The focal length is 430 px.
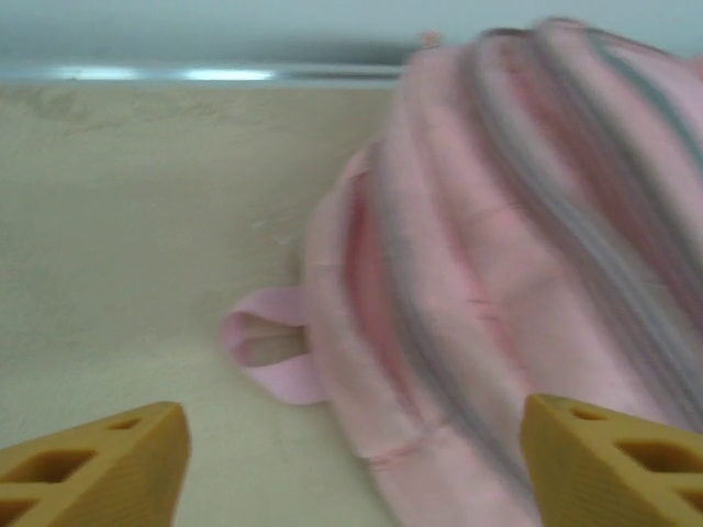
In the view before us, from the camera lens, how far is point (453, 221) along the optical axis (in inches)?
7.05

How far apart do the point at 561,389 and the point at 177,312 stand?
0.18 m

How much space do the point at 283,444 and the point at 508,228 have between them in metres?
0.15

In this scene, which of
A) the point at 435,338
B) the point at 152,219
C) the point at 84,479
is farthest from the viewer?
the point at 152,219

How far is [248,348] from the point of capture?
228 millimetres

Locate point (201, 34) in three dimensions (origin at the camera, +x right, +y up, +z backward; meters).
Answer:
(-0.121, 0.187, -0.352)

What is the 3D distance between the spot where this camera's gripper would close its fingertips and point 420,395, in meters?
0.08

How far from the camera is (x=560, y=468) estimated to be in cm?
7.8

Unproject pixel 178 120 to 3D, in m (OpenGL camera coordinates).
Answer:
(-0.112, 0.093, -0.283)

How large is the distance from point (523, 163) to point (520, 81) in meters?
0.05

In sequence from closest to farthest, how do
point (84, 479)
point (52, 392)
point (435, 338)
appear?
point (84, 479)
point (435, 338)
point (52, 392)

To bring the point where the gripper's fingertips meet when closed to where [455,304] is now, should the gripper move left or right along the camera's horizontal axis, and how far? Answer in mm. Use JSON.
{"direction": "right", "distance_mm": 43}

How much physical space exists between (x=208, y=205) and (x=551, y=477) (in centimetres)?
22.9

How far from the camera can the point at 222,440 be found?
20.5cm

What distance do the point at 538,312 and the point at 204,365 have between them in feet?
0.52

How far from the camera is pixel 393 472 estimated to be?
0.19 metres

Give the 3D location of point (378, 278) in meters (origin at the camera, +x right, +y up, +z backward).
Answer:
(0.014, -0.008, -0.187)

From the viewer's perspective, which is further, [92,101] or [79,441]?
[92,101]

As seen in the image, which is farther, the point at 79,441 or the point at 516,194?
the point at 516,194

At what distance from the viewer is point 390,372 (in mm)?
178

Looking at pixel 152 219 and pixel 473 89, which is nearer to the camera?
pixel 473 89

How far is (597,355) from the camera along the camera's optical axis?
0.481 feet

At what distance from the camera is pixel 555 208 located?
0.525ft

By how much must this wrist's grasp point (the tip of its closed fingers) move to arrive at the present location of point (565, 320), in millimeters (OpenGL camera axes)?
(77, 13, -58)

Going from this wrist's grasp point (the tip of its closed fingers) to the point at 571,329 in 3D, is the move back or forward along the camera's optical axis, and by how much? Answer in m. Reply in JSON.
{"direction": "forward", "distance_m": 0.057}

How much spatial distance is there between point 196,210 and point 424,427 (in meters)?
0.18

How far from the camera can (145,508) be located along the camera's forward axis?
3.05 inches
